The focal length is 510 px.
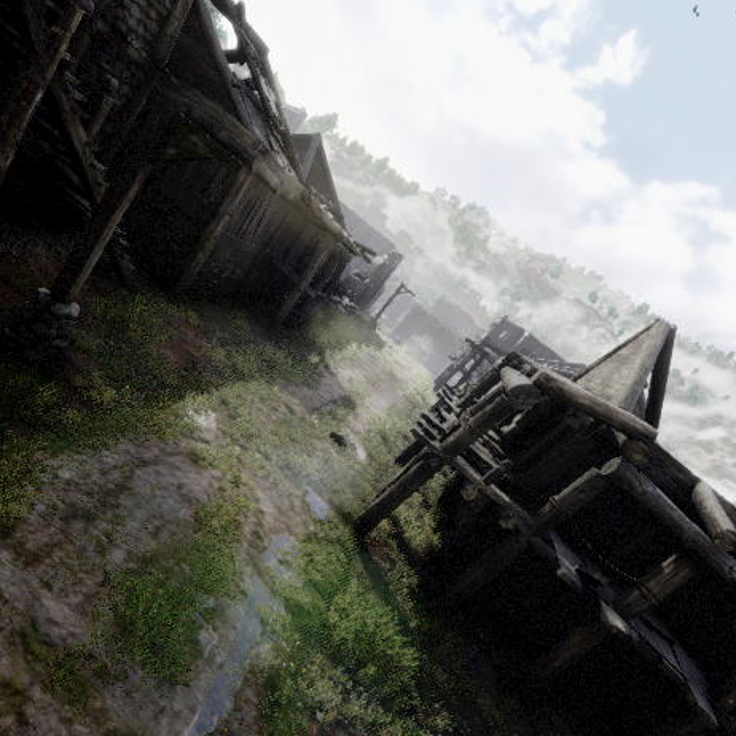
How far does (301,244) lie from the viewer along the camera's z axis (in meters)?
24.7

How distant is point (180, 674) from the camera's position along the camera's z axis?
511cm

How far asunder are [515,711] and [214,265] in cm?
1539

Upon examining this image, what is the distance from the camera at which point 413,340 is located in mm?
78187

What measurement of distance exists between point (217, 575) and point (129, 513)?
147 centimetres

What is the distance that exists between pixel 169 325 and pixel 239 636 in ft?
33.0

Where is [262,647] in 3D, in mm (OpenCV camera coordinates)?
(-1375, 3609, 6322)

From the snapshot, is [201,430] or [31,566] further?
[201,430]

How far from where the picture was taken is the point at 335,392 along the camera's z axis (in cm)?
1974

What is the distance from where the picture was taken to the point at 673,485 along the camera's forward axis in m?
12.2

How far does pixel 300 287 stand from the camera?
20.9 metres

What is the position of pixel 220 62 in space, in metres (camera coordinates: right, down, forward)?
(-4.51, -9.21, 15.61)

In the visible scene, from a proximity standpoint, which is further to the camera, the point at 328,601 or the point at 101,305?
the point at 101,305

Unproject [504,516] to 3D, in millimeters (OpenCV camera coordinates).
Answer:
(2777, 3091, 10615)

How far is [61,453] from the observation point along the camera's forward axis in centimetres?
678

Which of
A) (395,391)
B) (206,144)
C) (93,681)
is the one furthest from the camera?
(395,391)

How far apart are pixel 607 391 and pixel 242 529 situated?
1129cm

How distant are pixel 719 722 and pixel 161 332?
14865 millimetres

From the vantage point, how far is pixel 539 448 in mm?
14901

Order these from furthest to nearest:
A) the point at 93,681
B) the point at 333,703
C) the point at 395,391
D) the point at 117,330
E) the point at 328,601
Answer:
the point at 395,391 > the point at 117,330 > the point at 328,601 > the point at 333,703 > the point at 93,681

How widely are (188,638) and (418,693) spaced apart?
4.81 metres

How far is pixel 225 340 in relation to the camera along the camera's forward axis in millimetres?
16306

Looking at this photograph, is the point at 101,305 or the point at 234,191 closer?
the point at 101,305
